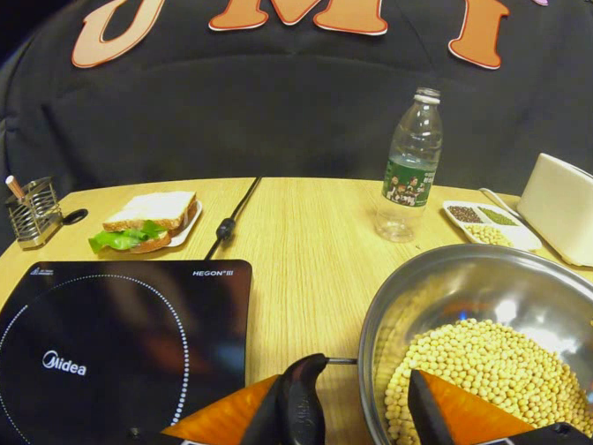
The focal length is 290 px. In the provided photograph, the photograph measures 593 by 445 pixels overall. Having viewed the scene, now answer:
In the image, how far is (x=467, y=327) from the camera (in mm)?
204

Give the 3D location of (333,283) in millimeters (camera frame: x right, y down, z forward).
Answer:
(38, 74, 293)

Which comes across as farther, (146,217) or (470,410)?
(146,217)

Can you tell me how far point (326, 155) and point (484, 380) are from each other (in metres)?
0.564

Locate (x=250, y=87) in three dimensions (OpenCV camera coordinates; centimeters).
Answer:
(-10.7, -32.0, 52.7)

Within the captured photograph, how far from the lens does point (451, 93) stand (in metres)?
0.515

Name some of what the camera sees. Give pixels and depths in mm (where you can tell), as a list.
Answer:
- induction cooktop (116, 350): 147 mm
- water bottle (409, 167)
- tabletop (309, 237): 386 mm
- cord (231, 221)
- plate (186, 230): 373 mm
- wire holder (34, 211)

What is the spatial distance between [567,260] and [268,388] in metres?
0.515

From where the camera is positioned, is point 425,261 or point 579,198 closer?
point 425,261

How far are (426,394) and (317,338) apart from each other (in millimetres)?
135

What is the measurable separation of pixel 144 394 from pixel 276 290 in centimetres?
18.0

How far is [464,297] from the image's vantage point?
0.709 feet

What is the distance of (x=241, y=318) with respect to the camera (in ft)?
0.613

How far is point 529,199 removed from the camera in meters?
0.429

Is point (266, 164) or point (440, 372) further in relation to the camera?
point (266, 164)

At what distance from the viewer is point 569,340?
153mm

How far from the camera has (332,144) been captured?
0.602m

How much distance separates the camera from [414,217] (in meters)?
0.356
